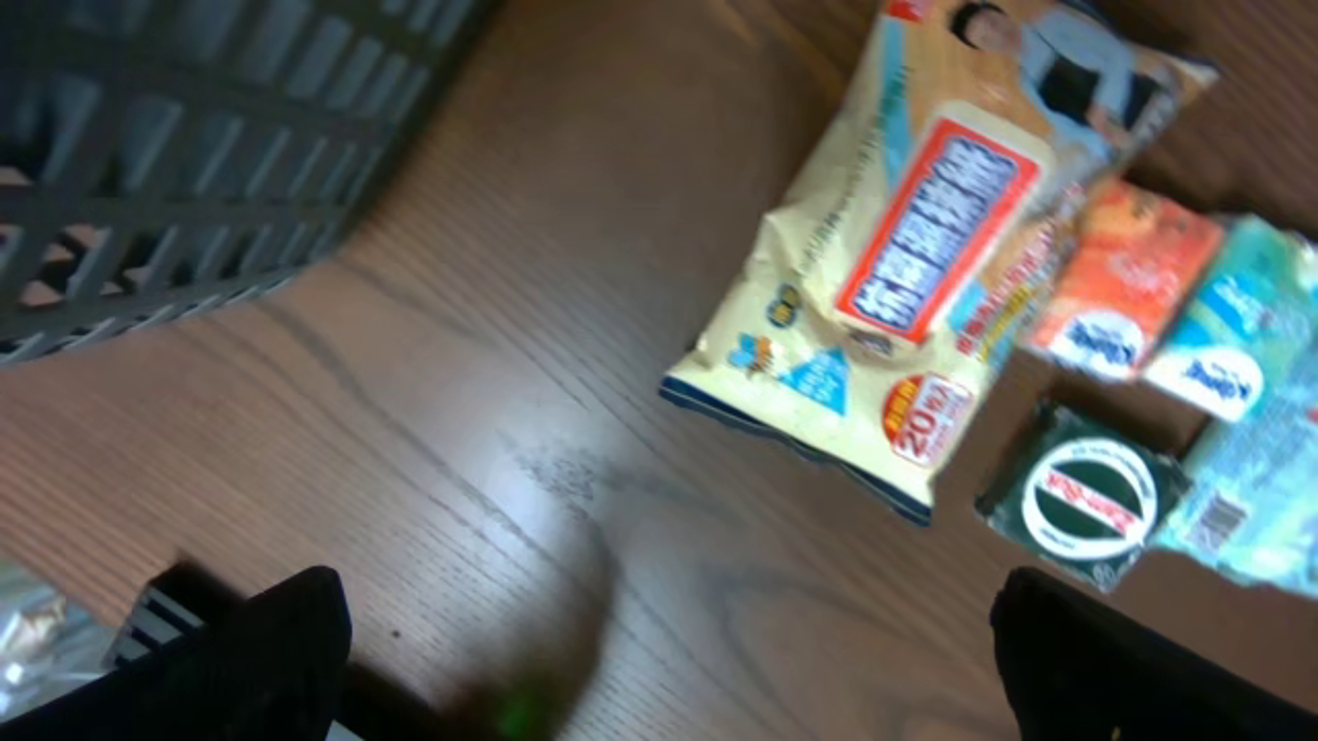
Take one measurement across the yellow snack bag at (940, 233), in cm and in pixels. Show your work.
Actual span ≈ 10.9 cm
Opposite edges: (811, 157), (1045, 295)
Apparent span = √((1045 - 811)² + (295 - 157)²) = 272 px
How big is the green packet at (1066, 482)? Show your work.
Actual span ≈ 6.4 cm
Opposite edges: (1020, 451), (1150, 538)
Apparent span = √((1150 - 1020)² + (538 - 451)²) = 156 px
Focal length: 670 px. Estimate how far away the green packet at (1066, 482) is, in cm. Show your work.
Depth = focal length · actual span / apparent span = 670 · 6.4 / 156 = 27.5 cm
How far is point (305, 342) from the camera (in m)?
0.335
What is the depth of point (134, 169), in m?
0.162
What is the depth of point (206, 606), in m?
0.360
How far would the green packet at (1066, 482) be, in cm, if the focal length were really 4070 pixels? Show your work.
Depth = focal length · actual span / apparent span = 4070 · 6.4 / 156 = 167.0 cm
